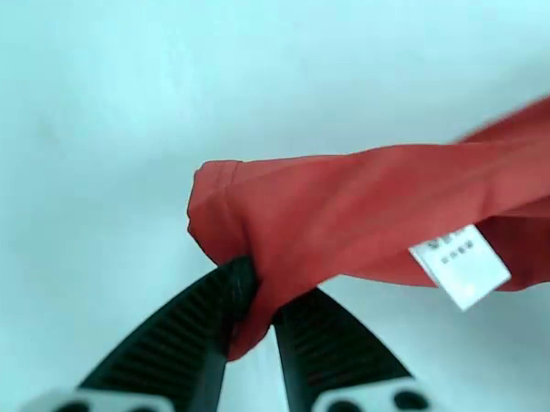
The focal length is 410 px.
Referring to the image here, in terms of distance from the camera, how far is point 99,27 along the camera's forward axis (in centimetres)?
24.7

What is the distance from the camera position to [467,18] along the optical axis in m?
0.22

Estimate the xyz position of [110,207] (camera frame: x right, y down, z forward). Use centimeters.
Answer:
(-10.7, 0.1, 26.9)

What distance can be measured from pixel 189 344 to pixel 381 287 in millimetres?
182

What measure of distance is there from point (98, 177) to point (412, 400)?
0.24 meters

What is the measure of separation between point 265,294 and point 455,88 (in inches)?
6.71

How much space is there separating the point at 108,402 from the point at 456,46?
23.0 cm

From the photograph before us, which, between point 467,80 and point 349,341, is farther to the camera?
point 467,80

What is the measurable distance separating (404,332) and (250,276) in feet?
0.54

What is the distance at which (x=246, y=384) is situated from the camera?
278 millimetres

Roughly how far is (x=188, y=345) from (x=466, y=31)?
0.705 ft

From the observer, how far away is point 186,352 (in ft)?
0.30

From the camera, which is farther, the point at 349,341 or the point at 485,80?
the point at 485,80

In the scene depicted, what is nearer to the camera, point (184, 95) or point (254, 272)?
point (254, 272)

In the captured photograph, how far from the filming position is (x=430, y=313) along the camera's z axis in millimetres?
251

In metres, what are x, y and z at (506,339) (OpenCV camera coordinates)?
(0.136, 0.078, 0.247)

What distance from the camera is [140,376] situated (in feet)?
0.27

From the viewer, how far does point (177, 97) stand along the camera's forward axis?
25.0cm

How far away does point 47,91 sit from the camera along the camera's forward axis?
259mm

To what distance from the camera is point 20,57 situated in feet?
0.84

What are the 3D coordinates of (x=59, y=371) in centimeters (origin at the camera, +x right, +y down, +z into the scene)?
(-15.3, 11.8, 29.4)
